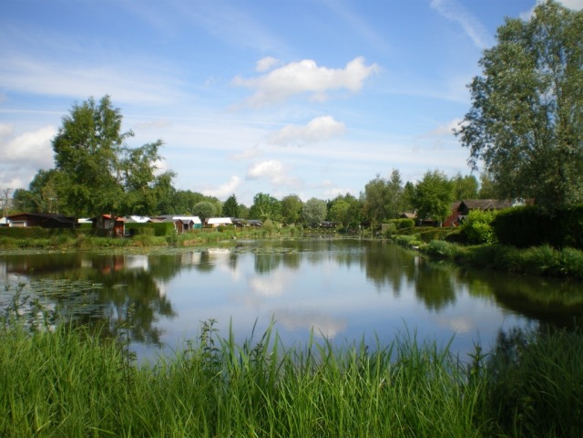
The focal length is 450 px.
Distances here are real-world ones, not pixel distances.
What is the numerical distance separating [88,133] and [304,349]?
135 ft

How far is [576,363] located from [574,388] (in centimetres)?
88

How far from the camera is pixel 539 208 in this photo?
742 inches

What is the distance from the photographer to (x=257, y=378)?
14.4ft

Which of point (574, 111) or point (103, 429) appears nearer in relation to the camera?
point (103, 429)

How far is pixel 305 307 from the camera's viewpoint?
1261 centimetres

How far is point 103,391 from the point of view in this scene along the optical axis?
4.46 meters

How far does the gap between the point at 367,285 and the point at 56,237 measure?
94.9 ft

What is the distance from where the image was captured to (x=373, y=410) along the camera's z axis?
3889 millimetres

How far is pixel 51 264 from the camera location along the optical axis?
23453 mm

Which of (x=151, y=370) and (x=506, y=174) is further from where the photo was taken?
(x=506, y=174)

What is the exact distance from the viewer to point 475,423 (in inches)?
157

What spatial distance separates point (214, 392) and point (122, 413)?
0.82m

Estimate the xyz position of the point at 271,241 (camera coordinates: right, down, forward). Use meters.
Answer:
(-2.45, 2.79, 56.78)

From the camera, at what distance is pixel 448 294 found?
47.3ft

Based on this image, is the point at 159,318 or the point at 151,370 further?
the point at 159,318

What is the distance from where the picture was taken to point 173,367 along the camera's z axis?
475 cm

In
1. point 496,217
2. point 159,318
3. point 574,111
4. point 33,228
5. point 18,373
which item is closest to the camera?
point 18,373

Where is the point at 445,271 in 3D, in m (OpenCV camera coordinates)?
(7.03, 2.38, 20.64)

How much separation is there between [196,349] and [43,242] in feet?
113

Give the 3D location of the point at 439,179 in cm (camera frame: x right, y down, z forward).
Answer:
(1686, -451, 5166)

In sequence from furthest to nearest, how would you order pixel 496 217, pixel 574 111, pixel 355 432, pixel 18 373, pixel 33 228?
1. pixel 33 228
2. pixel 496 217
3. pixel 574 111
4. pixel 18 373
5. pixel 355 432

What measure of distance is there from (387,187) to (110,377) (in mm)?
77480
